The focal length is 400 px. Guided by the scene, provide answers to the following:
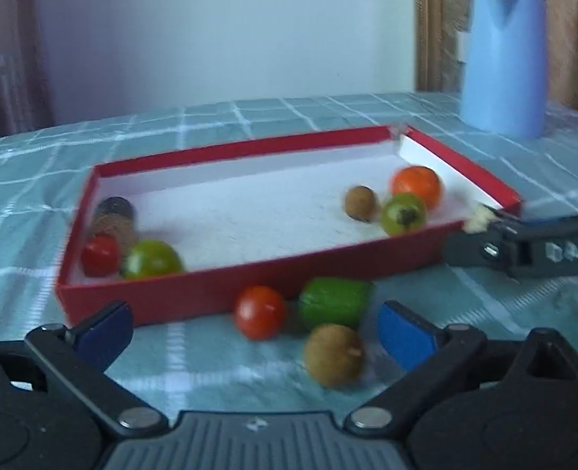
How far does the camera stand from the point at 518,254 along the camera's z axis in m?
0.144

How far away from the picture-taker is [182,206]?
0.322 metres

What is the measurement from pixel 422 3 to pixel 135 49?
0.881 m

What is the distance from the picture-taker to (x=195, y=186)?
356 mm

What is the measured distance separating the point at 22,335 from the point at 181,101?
1126mm

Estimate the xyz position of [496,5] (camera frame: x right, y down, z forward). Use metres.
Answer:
(0.307, -0.320, 0.441)

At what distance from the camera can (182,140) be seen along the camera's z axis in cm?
49.1

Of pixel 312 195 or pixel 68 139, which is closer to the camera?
pixel 312 195

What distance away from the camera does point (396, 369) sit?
174mm

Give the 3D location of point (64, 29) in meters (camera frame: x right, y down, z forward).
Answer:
(-0.742, -0.681, 1.034)

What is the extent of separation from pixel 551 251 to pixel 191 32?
120.0 cm

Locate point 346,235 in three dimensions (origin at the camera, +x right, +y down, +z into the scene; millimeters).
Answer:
(42, 0, 286)

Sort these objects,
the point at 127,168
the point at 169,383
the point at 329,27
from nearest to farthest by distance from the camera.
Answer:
the point at 169,383 < the point at 127,168 < the point at 329,27

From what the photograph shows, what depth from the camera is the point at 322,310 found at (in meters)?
0.185

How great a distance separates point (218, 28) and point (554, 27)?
3.593ft

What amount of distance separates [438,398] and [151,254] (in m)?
0.177

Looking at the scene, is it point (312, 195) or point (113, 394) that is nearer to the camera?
point (113, 394)

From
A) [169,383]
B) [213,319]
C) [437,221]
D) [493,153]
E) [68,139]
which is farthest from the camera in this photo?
[68,139]

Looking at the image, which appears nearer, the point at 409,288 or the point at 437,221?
the point at 409,288

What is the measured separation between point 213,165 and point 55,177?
19.8 centimetres

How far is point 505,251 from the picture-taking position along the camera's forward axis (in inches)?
6.08

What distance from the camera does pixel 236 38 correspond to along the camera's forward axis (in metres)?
1.084

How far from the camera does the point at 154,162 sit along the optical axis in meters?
0.345
